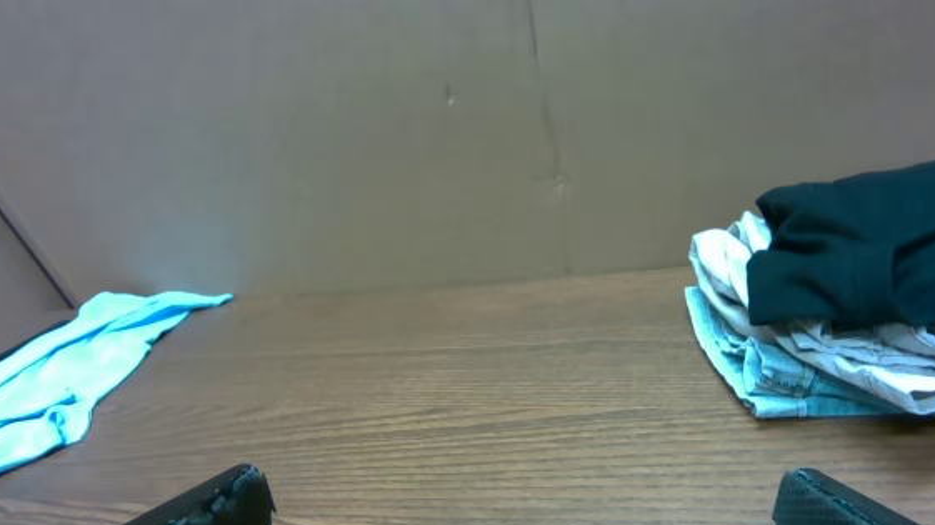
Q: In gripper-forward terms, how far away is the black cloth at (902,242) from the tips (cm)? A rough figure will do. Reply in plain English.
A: The remaining forward travel before the fingers are even with the black cloth at (902,242) is 22 cm.
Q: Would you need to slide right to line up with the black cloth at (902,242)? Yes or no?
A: yes
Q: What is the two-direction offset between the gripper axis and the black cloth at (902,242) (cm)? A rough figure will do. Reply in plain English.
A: The sideways and vertical offset from the gripper's axis to the black cloth at (902,242) is 21 cm to the right and 3 cm down.
